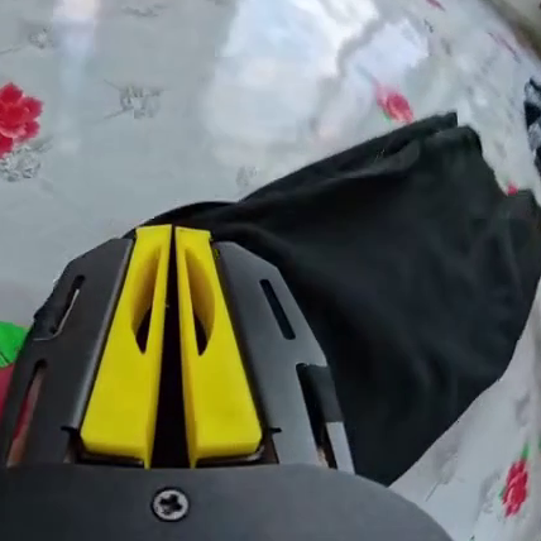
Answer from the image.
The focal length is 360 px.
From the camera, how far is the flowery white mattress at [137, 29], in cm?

Roughly 27.4 centimetres

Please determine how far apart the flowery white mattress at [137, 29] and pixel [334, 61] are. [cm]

Roughly 25.1 centimetres

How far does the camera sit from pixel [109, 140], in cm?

Roughly 22.9 centimetres

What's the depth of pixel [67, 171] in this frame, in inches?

Roughly 8.2 inches

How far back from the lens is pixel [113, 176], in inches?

Roughly 8.8 inches

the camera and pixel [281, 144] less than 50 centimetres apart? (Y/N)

Y

